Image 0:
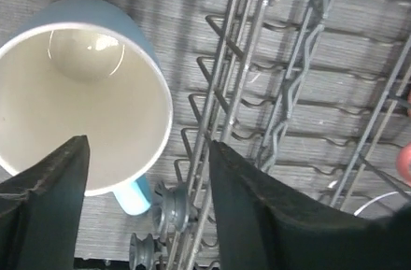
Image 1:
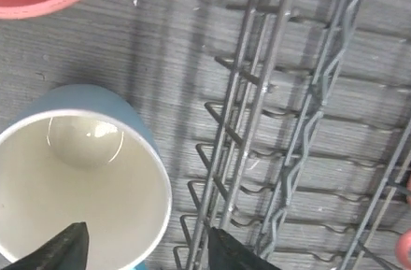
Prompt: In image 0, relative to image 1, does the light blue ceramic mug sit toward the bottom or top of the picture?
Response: Top

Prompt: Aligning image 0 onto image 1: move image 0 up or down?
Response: Down

